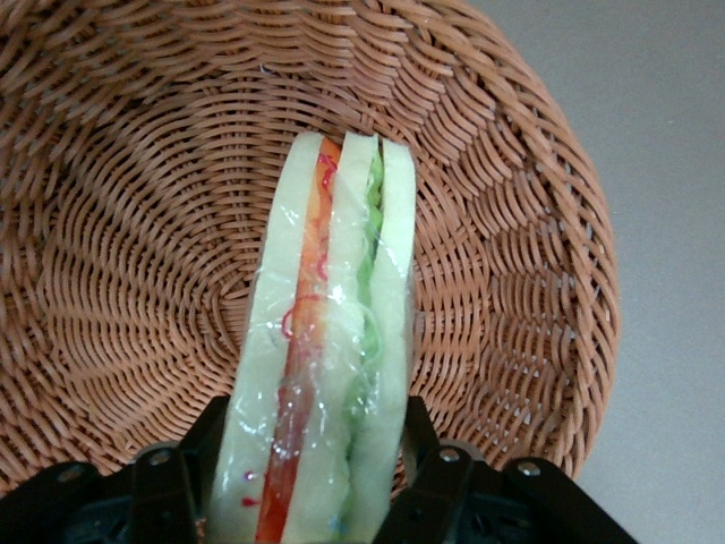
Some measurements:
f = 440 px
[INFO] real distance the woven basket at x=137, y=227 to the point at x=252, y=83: 8.3 centimetres
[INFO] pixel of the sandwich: x=330, y=341
